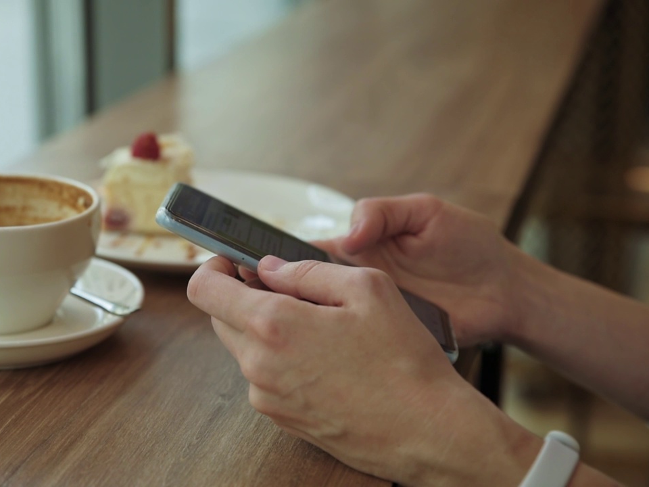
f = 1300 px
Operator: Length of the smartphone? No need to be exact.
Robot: 0.15 m
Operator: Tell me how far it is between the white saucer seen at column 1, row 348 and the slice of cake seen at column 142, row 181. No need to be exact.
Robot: 0.25 m
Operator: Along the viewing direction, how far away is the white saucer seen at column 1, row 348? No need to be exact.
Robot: 0.62 m
